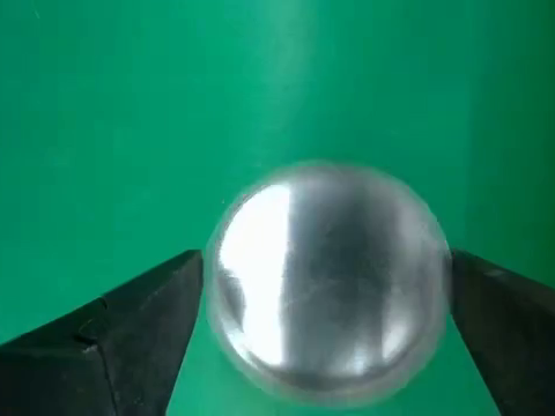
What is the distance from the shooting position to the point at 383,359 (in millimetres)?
96

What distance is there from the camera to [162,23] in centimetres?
24.7

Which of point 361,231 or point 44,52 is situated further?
point 44,52

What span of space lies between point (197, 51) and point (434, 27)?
0.15m

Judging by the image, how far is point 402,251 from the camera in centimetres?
9.7

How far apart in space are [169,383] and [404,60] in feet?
0.71

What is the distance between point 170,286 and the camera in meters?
0.09

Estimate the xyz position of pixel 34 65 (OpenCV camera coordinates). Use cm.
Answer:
(-15.7, -9.3, 25.1)

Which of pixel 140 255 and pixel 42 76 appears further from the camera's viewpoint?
pixel 42 76

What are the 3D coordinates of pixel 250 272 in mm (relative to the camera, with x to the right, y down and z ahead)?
(-7, 17, 99)

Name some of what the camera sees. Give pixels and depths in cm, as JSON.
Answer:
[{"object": "silver-topped can", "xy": [327, 283], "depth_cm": 9.8}]

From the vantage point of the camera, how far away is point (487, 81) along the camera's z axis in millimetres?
219

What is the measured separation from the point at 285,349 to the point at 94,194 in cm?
18.0

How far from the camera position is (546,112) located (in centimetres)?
21.3

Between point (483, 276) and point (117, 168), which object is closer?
point (483, 276)

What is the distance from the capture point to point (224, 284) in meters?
0.10

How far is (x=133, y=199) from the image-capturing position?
0.23 metres

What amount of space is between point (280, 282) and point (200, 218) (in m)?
0.13
